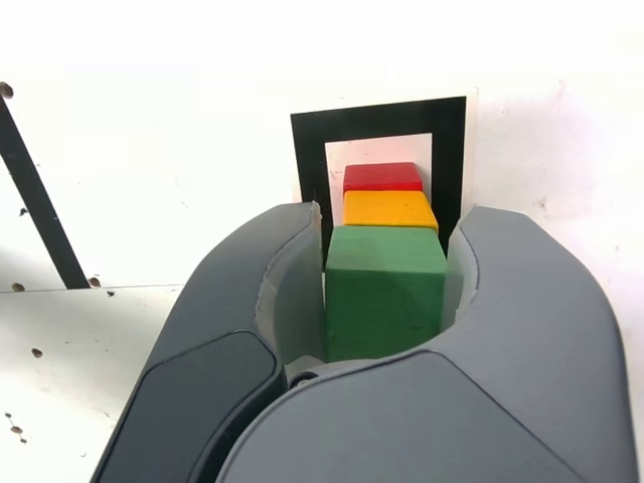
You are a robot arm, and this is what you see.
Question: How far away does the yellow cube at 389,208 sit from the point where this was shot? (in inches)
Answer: 6.9

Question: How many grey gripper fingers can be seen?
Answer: Two

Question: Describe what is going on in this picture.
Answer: A gripper with two grey fingers is positioned around a green block, with an orange-yellow block and a red block lined up beyond it. The blocks are on a white surface with a black square outline around part of them. Another black line and some small dark marks are visible on the left.

